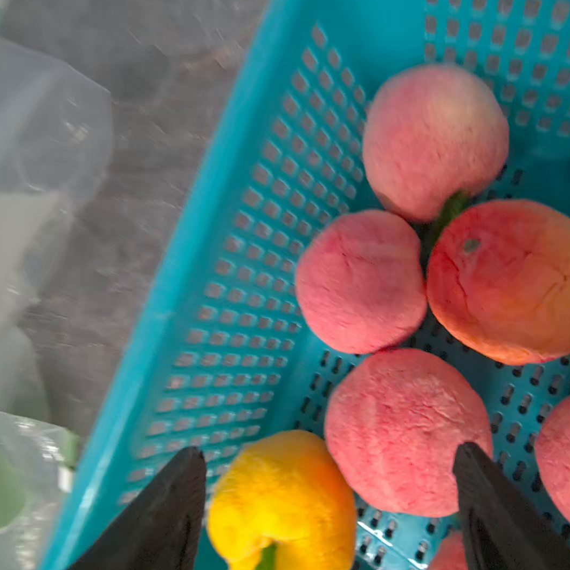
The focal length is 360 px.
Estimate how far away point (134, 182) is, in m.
0.311
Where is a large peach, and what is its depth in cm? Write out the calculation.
Location: (358, 274)
Endpoints: (296, 289), (422, 275)
Apparent size = √((422 − 296)² + (289 − 275)²) = 127 px
True size ≈ 6.0 cm
Depth = focal length × true size / apparent size = 360 × 6.0 / 127 = 17.0 cm
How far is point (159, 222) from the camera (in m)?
0.296
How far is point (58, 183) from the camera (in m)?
0.344
